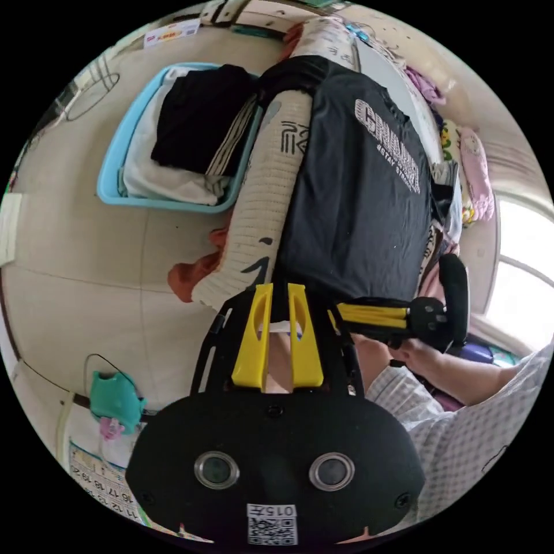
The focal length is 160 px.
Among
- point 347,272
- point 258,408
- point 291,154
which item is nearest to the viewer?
point 258,408

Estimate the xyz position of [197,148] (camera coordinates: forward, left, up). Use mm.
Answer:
(236, 170, 276)

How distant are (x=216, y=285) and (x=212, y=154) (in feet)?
0.914

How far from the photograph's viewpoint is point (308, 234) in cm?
19.1

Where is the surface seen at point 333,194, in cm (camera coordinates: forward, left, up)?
(19.5, -7.4, 12.0)

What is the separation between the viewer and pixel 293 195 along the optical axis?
0.176 m

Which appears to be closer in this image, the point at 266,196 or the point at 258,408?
the point at 258,408

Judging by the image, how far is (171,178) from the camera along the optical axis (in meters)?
0.242

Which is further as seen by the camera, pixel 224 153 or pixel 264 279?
pixel 224 153

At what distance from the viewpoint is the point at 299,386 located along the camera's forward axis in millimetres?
59

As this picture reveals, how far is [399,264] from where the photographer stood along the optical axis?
318 mm

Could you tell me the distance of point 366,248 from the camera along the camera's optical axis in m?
0.242

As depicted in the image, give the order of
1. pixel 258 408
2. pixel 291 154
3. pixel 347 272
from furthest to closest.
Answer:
pixel 347 272 → pixel 291 154 → pixel 258 408

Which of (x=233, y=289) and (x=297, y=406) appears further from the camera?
(x=233, y=289)

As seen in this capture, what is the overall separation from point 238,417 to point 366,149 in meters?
0.357

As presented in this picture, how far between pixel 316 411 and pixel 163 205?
0.341 meters

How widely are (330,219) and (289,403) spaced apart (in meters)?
0.210

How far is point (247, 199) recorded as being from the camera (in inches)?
7.39

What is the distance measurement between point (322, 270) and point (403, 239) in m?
0.267

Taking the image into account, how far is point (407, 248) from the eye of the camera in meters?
0.328

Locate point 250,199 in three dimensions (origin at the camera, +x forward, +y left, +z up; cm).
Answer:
(18.5, 3.7, 10.3)

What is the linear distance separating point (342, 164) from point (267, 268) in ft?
0.628

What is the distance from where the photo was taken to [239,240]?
0.630 feet
